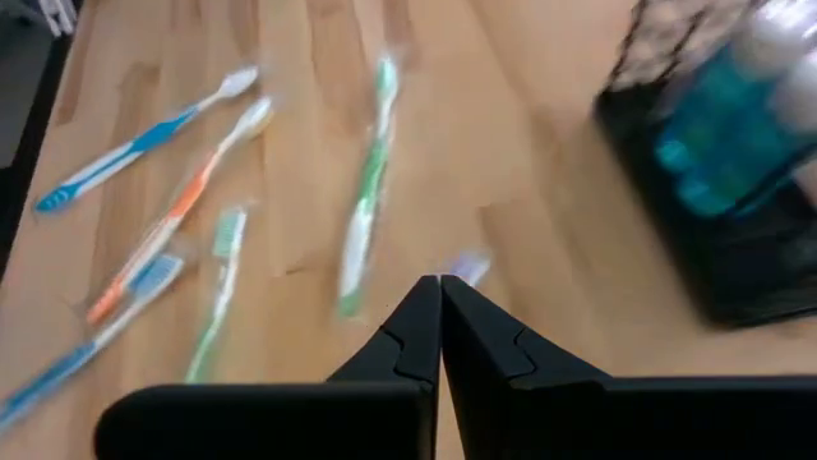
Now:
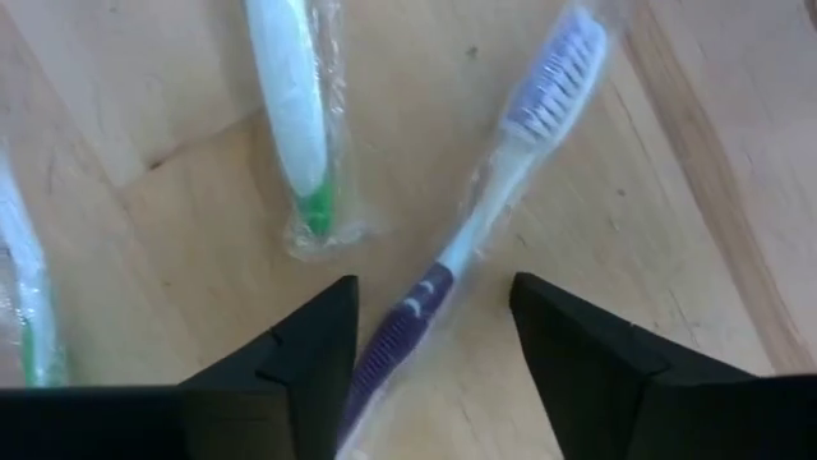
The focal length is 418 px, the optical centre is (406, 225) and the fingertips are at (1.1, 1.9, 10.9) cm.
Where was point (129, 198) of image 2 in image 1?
[276, 282]
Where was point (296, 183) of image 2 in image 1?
[342, 291]
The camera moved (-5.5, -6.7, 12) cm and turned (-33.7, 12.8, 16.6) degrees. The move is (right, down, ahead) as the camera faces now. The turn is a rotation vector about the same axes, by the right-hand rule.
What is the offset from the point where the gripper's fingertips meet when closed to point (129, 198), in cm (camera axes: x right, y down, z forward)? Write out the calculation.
Same point in image 1: (276, 282)
Lens distortion: small
Corrected for the turn = (276, 282) rotated by (33.7, -12.8, -16.6) degrees = (135, 77)
Parallax in y = 77 − 198 = -121 px
Pixels from centre = 77 − 225 = -148 px
Depth = (focal length × move down − pixels from centre × move ahead) / parallax = (418 × (-6.7) − (-148) × 12) / (-121) = (-2800.6 − (-1776)) / (-121) = -1024.6 / (-121) = 8.5 cm
Right of the camera = (x − centre x) × depth / focal length = (129 − 406) × 8.5 / 418 = -5.6 cm
Down from the camera = (y − centre y) × depth / focal length = (198 − 225) × 8.5 / 418 = -0.5 cm
From the fingertips = (right, down, depth) − fingertips = (-5.6, -0.5, 8.5) − (1.1, 1.9, 10.9) = (-6.7, -2.4, -2.4) cm
Between the fingers? no
